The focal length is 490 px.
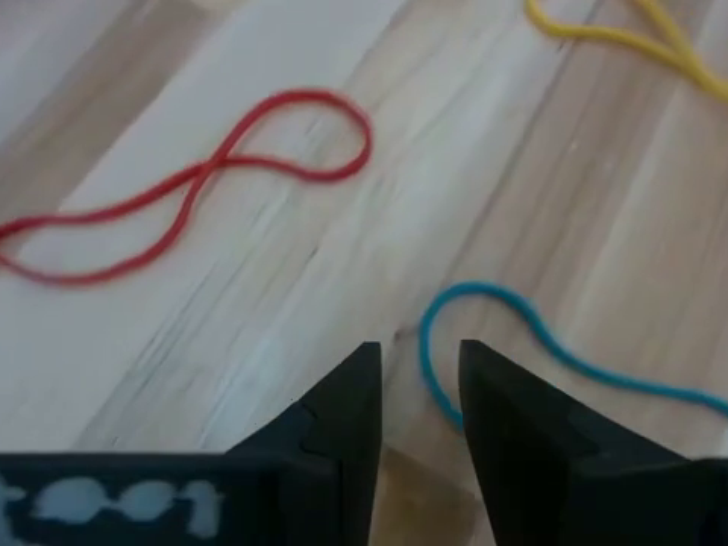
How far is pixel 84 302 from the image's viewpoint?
4.89 inches

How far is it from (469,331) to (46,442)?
0.102 meters

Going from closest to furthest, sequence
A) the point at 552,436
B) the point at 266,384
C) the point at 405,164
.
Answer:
the point at 552,436, the point at 266,384, the point at 405,164

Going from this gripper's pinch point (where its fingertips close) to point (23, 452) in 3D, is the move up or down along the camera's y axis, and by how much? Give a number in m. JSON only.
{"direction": "down", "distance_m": 0.020}

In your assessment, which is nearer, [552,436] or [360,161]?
[552,436]

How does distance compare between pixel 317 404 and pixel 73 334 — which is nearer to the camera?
pixel 317 404

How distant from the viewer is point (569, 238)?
0.430 ft

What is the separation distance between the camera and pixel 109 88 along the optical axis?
0.146 m

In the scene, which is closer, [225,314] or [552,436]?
[552,436]

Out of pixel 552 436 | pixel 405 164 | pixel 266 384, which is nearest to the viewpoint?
pixel 552 436

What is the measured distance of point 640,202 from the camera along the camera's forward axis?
5.32 inches

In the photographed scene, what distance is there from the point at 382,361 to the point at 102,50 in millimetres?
126

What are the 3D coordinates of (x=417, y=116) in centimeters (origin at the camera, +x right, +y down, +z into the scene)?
(1.6, -4.6, 14.4)

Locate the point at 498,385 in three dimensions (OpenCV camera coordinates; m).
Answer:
(0.022, 0.019, 0.081)

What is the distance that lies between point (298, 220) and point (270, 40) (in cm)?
6.2

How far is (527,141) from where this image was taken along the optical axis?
14.1cm

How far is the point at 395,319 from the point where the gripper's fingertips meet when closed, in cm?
1.8

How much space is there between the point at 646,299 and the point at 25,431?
0.155m

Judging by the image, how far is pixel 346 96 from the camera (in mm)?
146

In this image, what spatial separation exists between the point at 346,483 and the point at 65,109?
13.9 cm

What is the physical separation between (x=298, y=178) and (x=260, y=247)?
0.023 m

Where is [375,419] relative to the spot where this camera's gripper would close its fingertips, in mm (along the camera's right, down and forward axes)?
(-12, 5, -24)

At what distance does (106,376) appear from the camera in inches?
4.65

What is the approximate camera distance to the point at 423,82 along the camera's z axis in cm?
14.8

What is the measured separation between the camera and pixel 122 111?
0.143 meters

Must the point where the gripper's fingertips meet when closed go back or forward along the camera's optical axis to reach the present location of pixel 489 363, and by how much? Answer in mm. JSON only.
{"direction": "back", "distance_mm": 18}

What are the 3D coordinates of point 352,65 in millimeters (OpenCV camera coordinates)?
(-3, -63, 150)
